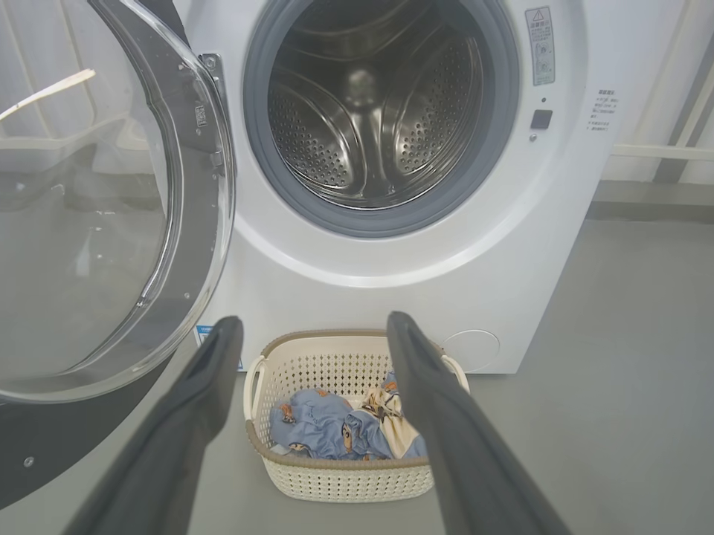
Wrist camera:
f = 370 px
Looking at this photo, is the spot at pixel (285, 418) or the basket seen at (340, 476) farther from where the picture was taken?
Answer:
The spot at pixel (285, 418)
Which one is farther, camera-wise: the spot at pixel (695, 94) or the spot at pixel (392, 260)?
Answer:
The spot at pixel (695, 94)
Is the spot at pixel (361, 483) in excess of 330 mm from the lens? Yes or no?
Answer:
Yes
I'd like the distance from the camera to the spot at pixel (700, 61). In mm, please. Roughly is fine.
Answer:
1227 mm
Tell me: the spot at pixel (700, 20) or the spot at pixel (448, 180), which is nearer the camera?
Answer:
The spot at pixel (448, 180)
